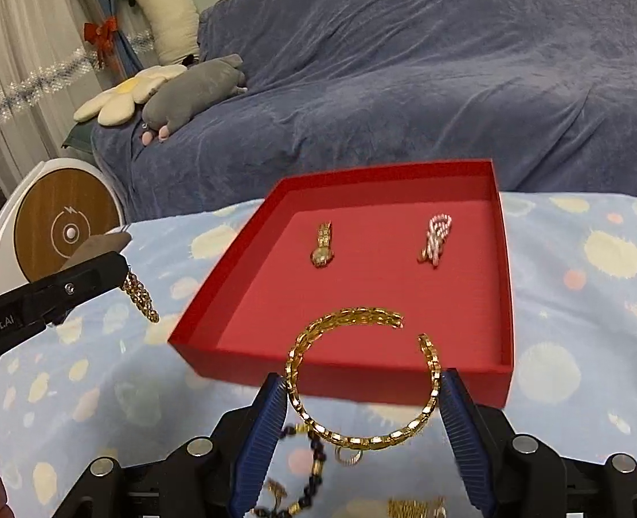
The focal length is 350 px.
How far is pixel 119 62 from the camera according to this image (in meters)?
1.350

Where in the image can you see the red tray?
(503,280)

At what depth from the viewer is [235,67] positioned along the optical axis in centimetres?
122.9

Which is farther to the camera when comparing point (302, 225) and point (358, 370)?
point (302, 225)

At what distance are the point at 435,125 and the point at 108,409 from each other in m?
0.774

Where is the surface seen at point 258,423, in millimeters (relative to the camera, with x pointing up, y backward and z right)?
(-45, -90, -18)

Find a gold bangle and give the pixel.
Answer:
[298,353]

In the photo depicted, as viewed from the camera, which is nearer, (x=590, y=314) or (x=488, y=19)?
(x=590, y=314)

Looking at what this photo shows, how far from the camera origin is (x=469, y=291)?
10.21 inches

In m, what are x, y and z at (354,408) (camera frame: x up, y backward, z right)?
(-0.099, -0.218, 0.022)

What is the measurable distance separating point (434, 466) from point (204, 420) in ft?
0.565

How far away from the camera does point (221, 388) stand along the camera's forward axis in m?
0.263

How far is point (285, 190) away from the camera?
41.7cm

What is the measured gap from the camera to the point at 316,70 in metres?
1.110

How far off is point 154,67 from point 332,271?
1.569 m

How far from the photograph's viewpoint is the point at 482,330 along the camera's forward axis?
22.9cm

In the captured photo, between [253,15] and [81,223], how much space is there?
108.8cm

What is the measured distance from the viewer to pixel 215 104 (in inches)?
46.89

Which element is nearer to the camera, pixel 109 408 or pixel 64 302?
pixel 64 302
